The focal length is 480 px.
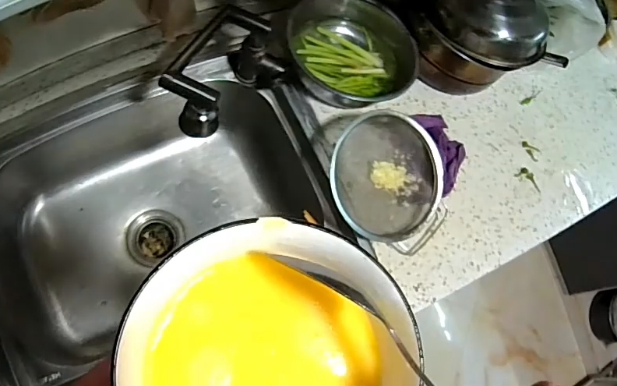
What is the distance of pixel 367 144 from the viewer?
2.553ft

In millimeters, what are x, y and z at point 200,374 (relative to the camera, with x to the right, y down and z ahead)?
(-43, 72, 179)

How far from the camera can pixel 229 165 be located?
91.2 centimetres

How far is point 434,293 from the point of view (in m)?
0.748

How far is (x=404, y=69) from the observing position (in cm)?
84.1

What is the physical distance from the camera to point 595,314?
162.6 centimetres

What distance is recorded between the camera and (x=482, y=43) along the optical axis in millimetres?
742

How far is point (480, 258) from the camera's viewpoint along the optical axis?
2.608 feet

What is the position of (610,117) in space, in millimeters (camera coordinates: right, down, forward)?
(753, -219, 1021)

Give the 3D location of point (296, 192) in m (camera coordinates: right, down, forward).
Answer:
(-0.020, -0.001, 0.804)

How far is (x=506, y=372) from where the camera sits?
5.026ft

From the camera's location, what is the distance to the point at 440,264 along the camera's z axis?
30.20 inches
